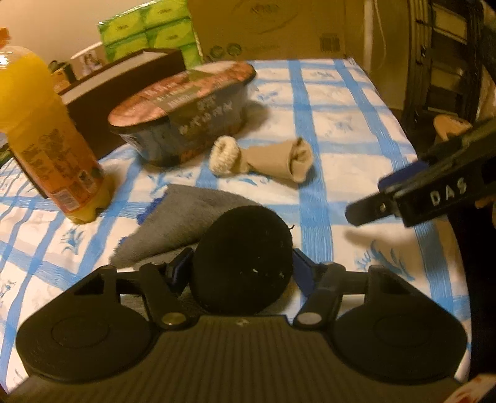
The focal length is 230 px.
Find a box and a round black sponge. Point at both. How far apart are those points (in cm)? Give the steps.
Box: at (248, 30), depth ≈ 48.6 cm
Round black sponge: at (243, 258), depth ≈ 12.8 cm
Difference across the image ≈ 46.5 cm
Depth difference = 48.6 − 12.8 = 35.8 cm
Distance = √(difference across the image² + depth difference²) = √(46.5² + 35.8²) = 58.7 cm
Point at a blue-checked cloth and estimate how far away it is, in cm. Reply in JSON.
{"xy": [326, 102], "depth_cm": 35.5}
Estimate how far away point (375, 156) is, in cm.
25.3
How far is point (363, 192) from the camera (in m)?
0.221
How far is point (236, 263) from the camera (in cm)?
12.6
